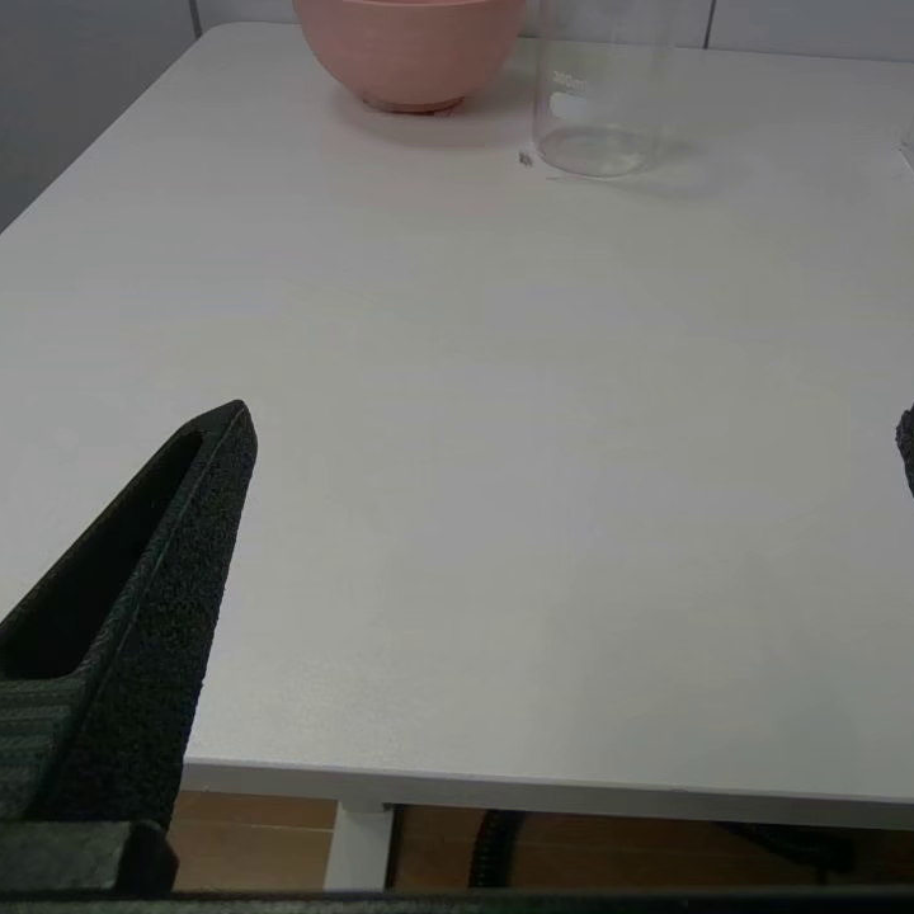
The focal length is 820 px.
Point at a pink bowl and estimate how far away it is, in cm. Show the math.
Location: (415, 52)
Edges: (316, 56), (505, 56)
Size in pixels = 505 - 316 = 189 px
Physical size ≈ 11.2 cm
Depth = focal length × physical size / size in pixels = 820 × 11.2 / 189 = 48.6 cm
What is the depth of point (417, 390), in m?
0.325
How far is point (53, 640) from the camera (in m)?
0.079
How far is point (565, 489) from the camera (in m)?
0.291
